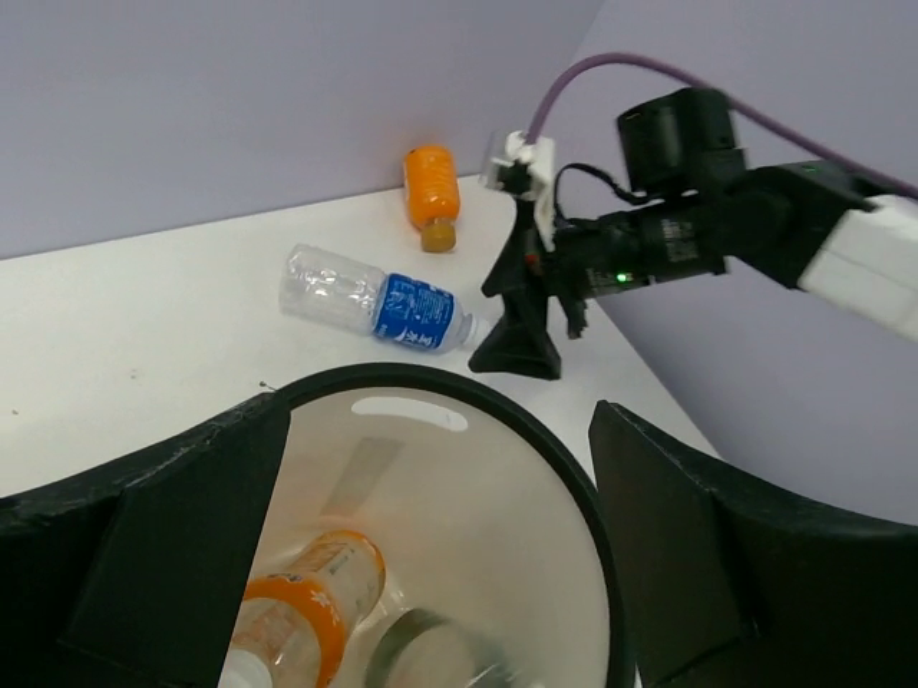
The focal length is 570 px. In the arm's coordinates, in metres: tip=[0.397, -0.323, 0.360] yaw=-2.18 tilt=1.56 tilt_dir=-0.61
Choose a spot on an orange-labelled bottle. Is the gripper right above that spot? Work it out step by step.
Orange-labelled bottle: pixel (309, 602)
Where the gripper would land: (313, 588)
Offset right in the picture: about -0.001 m
Offset up in the picture: about -0.008 m
Picture right, in the arm's axes = (cos(yaw), sin(yaw)) = (cos(-2.18), sin(-2.18)) = (-0.572, -0.820)
Picture up, in the arm's axes = (-sin(yaw), cos(yaw)) = (0.820, -0.572)
Move = offset right * picture right + offset up * picture up = -0.001 * (-0.572, -0.820) + (-0.008) * (0.820, -0.572) = (-0.006, 0.005) m
Target = tip + move = (0.397, -0.323) + (-0.006, 0.005) = (0.391, -0.318) m
Length of the move = sqrt((-0.006)^2 + 0.005^2) = 0.008 m
Lined up (within 0.02 m)? 0.008 < 0.02, so yes
